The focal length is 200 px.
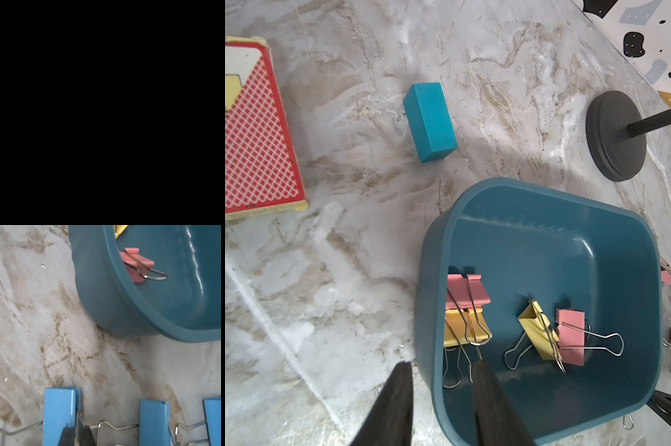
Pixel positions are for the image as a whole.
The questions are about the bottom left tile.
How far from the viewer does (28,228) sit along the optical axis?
133mm

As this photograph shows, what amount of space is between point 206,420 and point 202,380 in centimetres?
3.2

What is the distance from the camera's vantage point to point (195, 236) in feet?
0.72

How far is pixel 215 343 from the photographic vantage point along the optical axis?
22.6cm

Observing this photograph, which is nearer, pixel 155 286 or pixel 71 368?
pixel 71 368

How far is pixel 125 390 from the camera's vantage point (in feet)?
0.52

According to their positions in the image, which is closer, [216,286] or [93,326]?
[93,326]

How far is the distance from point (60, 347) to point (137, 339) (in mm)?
68

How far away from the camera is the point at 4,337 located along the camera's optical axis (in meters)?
0.12

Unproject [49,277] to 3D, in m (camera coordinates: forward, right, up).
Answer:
(0.137, -0.045, 0.039)

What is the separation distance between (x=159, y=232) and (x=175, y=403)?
15.0 centimetres

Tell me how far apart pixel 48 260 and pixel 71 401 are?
94 mm

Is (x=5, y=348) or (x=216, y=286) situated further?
(x=216, y=286)

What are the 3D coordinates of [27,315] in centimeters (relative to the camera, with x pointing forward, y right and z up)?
(12.5, -5.6, 1.2)

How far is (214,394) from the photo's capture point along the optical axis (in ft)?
0.70

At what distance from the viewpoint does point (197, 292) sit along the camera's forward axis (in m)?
0.22

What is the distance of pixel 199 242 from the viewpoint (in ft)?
0.72

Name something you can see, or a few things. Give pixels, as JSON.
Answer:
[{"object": "blue clip", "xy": [58, 411]}]
